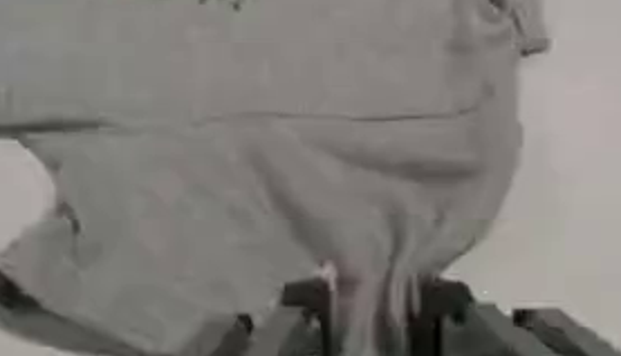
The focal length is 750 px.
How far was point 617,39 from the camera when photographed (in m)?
0.371

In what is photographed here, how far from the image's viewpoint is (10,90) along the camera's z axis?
0.297 meters

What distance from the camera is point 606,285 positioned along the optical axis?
0.230m

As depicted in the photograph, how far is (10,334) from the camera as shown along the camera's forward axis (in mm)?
204

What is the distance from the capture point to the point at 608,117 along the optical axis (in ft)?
1.017

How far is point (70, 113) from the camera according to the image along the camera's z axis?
0.287 m
